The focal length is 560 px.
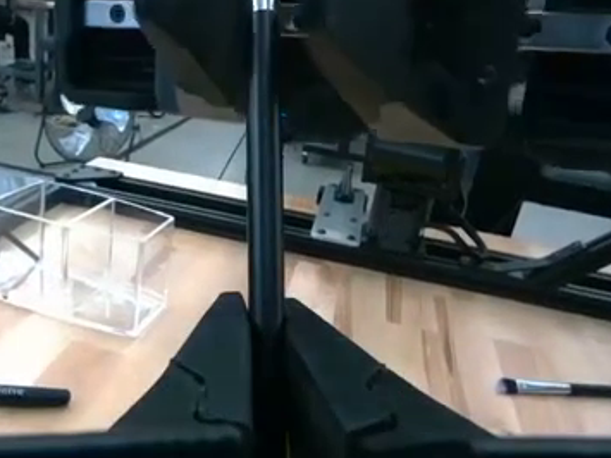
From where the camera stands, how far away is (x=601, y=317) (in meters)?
0.56

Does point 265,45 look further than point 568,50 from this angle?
No

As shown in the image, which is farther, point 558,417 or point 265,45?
point 558,417

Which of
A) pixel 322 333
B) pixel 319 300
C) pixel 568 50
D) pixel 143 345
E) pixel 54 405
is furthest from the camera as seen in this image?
pixel 319 300

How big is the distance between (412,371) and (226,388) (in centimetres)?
37.6

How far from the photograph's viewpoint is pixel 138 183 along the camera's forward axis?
2.087 ft

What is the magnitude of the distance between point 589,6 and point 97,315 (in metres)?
0.36

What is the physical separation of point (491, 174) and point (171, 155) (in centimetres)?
253.3

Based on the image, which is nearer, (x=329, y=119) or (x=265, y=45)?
(x=265, y=45)

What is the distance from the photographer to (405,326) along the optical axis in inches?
18.95

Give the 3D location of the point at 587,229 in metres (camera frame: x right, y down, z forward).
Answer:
(0.383, 0.001, 0.837)

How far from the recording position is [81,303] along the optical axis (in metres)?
0.41

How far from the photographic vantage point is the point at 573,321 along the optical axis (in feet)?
1.79

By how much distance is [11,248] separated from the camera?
0.40 m

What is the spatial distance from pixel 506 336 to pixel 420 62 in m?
0.42

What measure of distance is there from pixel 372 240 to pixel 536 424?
23.7 cm

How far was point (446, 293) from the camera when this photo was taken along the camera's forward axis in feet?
1.82

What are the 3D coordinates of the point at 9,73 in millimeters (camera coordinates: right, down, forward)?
(-2068, -1095, 3616)

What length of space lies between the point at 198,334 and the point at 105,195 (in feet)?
1.78

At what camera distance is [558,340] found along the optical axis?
0.51 meters

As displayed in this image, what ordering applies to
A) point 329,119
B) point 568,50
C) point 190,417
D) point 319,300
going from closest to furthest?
point 190,417, point 568,50, point 329,119, point 319,300

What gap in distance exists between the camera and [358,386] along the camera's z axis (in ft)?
0.24

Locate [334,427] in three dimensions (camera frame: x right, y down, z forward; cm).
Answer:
(0.3, 2.3, 6.7)
